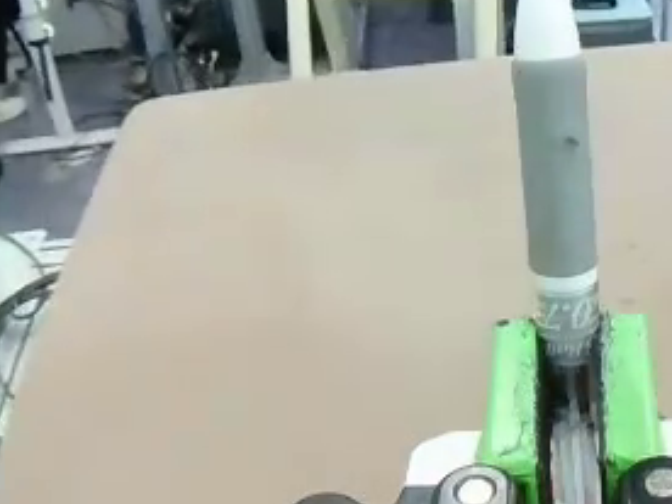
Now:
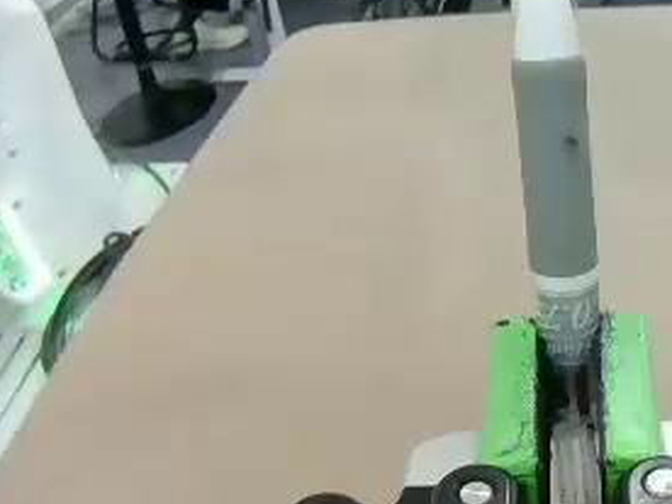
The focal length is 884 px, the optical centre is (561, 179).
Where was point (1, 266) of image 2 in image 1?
out of view
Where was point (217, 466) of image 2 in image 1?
[183, 453]
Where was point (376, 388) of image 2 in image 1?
[292, 378]
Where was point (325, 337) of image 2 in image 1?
[240, 347]
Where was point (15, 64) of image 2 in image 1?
out of view
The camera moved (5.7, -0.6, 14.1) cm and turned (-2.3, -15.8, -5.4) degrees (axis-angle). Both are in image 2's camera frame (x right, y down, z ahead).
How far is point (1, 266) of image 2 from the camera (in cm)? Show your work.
Same point in image 1: out of view, so can't triangulate
Depth ≈ 64.3 cm
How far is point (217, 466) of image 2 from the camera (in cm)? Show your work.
Same point in image 1: (183, 453)
Lens distortion: too large to triangulate
Depth ≈ 35.6 cm
